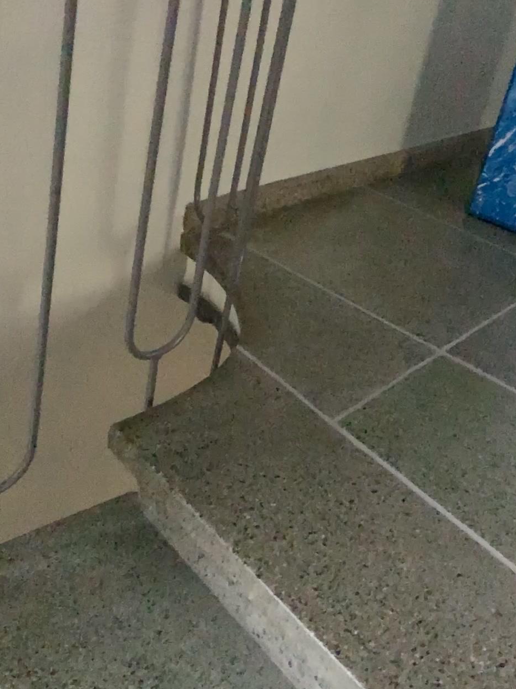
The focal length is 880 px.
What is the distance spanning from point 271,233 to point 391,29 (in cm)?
72

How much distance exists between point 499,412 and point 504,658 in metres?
0.63

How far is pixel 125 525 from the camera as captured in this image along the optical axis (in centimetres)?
152

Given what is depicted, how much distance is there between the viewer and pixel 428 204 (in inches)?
106

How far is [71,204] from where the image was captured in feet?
6.16

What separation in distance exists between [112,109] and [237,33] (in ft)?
1.74

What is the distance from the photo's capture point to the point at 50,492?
220 centimetres

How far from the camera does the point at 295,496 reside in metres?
1.41

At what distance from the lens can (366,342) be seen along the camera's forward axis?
1865 mm

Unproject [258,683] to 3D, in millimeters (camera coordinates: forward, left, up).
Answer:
(1294, -1, -492)

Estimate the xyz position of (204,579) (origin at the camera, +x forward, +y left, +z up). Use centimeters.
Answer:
(141, 9, -37)

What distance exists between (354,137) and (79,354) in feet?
3.43

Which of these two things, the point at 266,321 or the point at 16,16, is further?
the point at 266,321

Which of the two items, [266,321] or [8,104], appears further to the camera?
[266,321]

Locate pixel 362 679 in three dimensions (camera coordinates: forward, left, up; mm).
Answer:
(1125, -133, -424)

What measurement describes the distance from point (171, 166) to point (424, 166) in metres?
1.21

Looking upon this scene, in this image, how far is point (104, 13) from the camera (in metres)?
1.70

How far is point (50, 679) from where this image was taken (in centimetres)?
123

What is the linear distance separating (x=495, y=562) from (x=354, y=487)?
0.82ft

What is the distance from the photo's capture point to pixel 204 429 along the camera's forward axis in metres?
1.51
